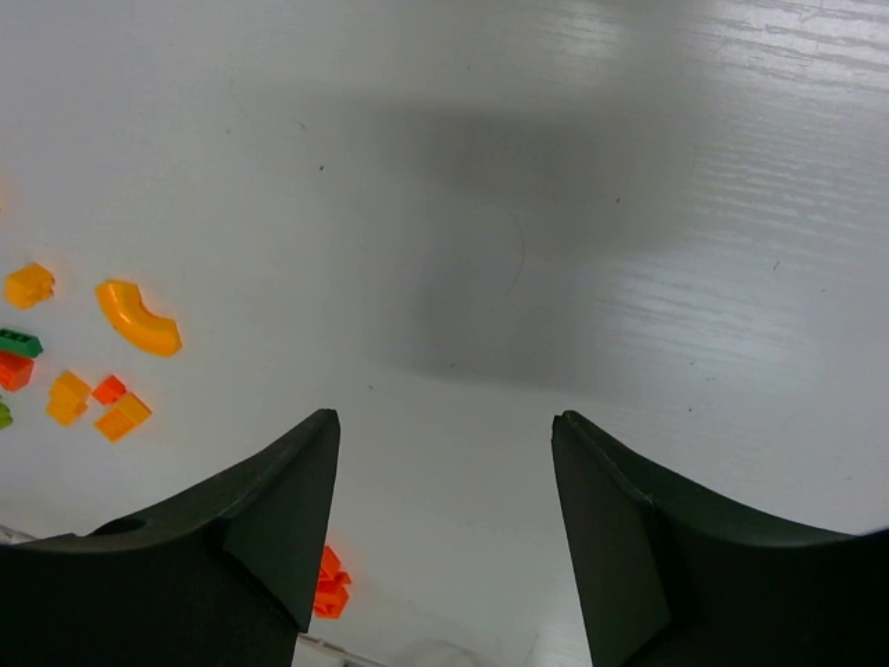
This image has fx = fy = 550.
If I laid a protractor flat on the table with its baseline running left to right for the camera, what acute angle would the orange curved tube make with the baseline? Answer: About 46 deg.
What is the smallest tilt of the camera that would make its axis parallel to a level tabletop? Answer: About 55 deg.
